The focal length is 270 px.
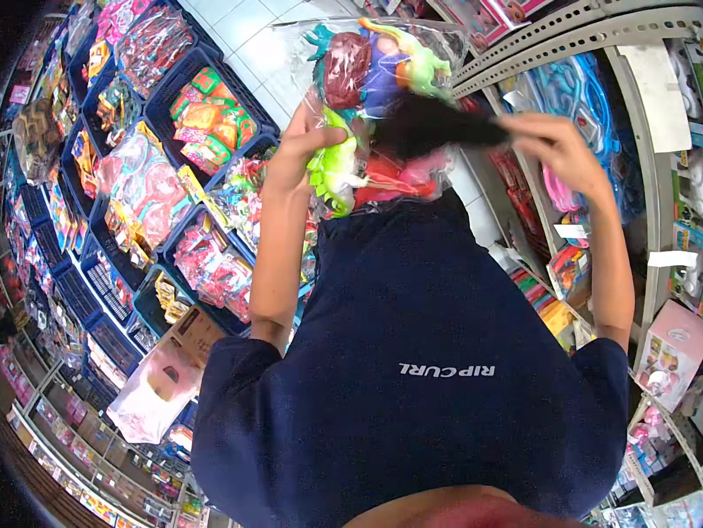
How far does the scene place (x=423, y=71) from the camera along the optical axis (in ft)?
0.631

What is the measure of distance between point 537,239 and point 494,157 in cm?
45.6

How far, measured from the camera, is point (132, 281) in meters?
1.419

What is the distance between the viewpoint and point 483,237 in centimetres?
148.3

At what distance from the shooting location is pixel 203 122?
90.8 cm

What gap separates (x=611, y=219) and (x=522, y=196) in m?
0.896

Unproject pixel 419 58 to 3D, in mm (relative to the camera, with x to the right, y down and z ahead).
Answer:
(56, -186, 186)

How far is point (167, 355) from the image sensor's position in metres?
0.880

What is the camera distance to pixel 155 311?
1398mm

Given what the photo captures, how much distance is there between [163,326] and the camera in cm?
145.1

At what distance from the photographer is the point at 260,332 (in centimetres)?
35.9

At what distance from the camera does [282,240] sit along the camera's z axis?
1.039 ft

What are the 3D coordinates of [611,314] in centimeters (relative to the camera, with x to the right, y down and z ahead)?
(33.9, 6.7, 22.6)

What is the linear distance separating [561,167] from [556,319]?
957 mm

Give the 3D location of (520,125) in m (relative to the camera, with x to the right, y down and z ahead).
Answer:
(0.173, -0.147, 0.214)

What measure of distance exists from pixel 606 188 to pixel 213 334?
142.1 centimetres
